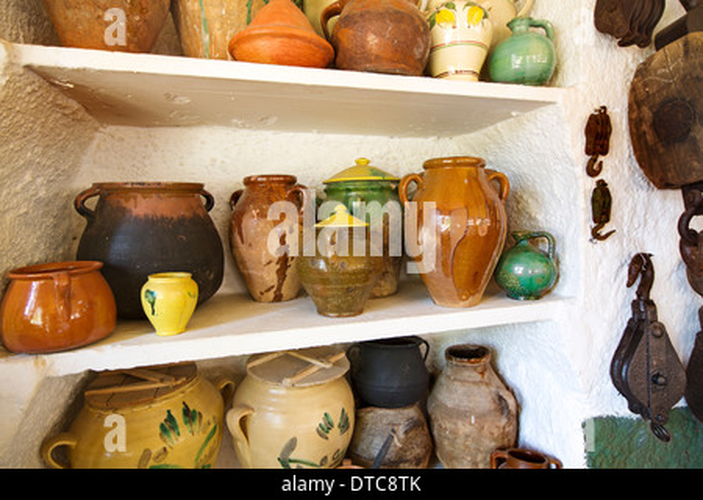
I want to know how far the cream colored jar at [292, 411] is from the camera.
882 mm

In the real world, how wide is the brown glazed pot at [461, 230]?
191 mm

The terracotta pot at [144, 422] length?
330 mm

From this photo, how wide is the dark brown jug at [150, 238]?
267 mm

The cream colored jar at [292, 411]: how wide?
269 mm

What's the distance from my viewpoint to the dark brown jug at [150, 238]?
794 mm

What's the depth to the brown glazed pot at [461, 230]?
847 mm

